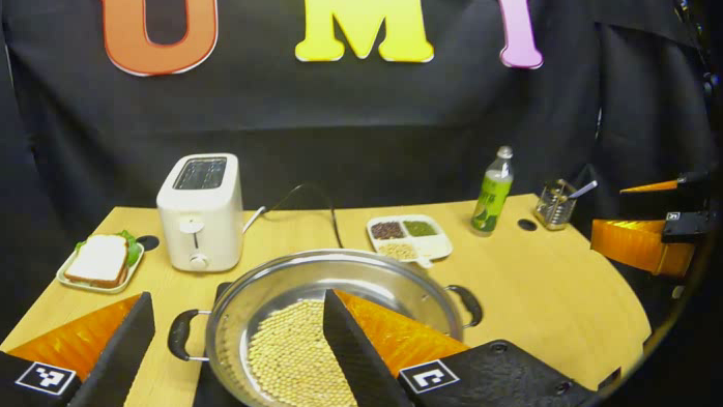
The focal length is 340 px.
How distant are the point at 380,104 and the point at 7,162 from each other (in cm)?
93.8

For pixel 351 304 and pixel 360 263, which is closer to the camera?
pixel 351 304

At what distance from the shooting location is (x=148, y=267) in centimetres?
47.9

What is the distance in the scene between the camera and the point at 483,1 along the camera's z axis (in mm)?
708

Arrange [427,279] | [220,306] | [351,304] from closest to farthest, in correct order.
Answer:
[351,304] → [220,306] → [427,279]

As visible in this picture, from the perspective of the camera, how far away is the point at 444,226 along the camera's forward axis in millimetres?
727

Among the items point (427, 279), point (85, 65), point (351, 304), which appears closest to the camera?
point (351, 304)

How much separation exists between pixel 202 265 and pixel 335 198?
0.419m

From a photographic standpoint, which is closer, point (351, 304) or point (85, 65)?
point (351, 304)

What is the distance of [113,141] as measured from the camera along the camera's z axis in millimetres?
595

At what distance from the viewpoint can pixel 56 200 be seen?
1.992ft

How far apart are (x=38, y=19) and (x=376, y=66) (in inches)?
33.62

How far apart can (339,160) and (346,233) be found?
220mm

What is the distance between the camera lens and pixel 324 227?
27.14 inches

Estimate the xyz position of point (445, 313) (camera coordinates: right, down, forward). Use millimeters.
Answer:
(111, 148, 375)

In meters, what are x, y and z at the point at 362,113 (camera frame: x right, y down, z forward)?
(0.008, -0.235, 0.753)

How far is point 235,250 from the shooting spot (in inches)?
20.39

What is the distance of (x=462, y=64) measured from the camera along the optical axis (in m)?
0.774

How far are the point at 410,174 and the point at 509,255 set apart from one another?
1.194 feet

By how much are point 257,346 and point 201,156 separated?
45.0 centimetres

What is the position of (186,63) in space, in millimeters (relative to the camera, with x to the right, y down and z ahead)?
(-360, -344, 578)

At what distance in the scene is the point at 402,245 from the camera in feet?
2.083

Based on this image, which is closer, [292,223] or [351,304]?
[351,304]
